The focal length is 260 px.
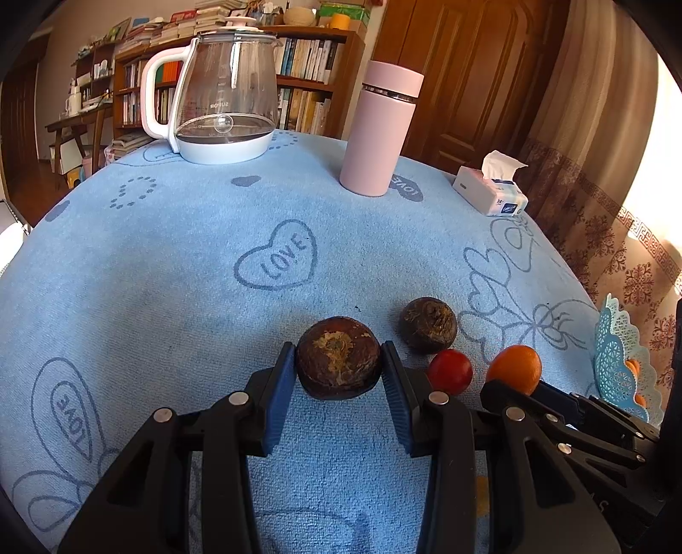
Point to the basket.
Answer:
(617, 362)

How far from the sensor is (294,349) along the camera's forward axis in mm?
118

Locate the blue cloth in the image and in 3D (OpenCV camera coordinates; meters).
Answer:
(170, 264), at (-0.120, -0.012, 0.160)

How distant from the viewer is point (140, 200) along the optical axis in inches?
7.63

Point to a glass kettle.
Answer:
[225,98]

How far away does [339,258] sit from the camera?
207mm

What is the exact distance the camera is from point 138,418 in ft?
0.29

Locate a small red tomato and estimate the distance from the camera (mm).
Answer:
[450,372], 130 mm

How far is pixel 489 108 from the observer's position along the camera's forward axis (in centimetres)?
87.0

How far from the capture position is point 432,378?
0.14 m

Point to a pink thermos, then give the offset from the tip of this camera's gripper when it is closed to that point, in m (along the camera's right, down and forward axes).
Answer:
(381, 127), offset (0.046, -0.199, 0.113)

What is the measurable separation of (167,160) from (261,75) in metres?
0.16

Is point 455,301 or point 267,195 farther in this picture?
point 267,195

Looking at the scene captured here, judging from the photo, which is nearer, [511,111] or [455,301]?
[455,301]

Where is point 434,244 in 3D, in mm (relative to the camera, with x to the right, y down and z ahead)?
(98, -38, 254)

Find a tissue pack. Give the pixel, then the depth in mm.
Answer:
(489, 189), 340 mm

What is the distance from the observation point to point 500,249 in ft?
0.95

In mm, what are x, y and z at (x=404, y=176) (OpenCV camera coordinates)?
(103, -162, 375)

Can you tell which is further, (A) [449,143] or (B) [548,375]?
(A) [449,143]

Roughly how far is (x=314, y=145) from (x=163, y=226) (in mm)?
284

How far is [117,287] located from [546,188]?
44.00 inches

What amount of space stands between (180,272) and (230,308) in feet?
0.16

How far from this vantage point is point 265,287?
0.17m
